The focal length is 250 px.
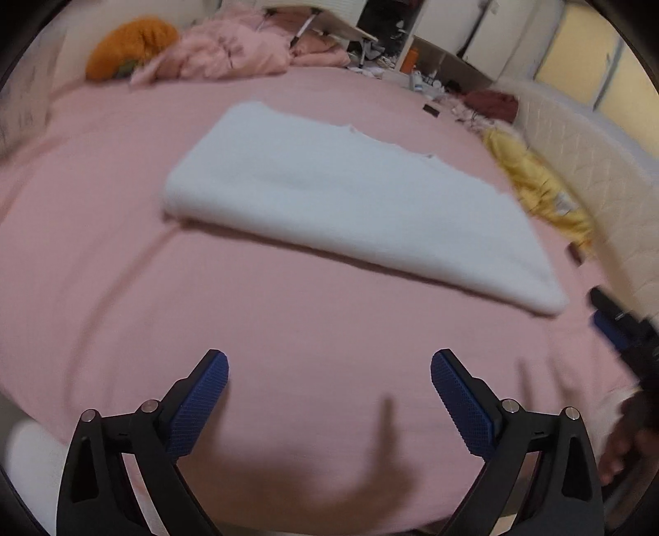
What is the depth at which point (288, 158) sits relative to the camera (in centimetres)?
25.2

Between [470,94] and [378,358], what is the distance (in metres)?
1.645

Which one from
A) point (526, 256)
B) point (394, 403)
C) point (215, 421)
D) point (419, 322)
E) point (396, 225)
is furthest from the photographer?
point (526, 256)

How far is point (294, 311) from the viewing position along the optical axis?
0.159 m

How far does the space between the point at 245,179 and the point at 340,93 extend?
1.920 feet

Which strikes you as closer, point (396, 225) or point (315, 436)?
point (315, 436)

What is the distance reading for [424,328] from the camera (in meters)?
0.184

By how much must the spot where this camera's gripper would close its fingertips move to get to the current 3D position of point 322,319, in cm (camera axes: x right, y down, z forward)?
(-0.4, -1.0, 3.2)

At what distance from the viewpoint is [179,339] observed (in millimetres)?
125

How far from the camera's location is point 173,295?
14.0 centimetres

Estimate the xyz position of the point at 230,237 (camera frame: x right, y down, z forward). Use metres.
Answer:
(-0.075, -0.033, 0.182)

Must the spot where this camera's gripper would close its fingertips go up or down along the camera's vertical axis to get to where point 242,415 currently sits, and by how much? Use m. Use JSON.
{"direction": "down", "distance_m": 0.036}

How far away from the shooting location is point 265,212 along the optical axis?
192mm

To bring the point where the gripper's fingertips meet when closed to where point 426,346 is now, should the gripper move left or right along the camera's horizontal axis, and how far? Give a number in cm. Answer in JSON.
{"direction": "right", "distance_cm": 7.3}

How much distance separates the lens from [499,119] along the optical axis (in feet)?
2.944

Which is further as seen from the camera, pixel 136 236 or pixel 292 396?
pixel 136 236

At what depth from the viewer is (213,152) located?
7.89 inches

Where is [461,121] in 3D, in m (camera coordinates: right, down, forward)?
(0.678, -0.813, 0.976)

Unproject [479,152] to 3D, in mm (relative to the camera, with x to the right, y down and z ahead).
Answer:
(513, -436, 674)

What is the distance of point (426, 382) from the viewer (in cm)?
15.7

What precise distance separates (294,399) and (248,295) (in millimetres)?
70

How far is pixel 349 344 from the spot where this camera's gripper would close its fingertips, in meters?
0.030

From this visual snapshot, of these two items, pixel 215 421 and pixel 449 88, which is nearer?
pixel 215 421

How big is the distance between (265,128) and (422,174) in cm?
22.7

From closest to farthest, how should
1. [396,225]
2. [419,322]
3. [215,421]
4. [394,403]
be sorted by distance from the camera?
[215,421] → [394,403] → [419,322] → [396,225]

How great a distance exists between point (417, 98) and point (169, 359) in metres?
1.446

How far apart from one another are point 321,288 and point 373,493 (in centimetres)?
14.0
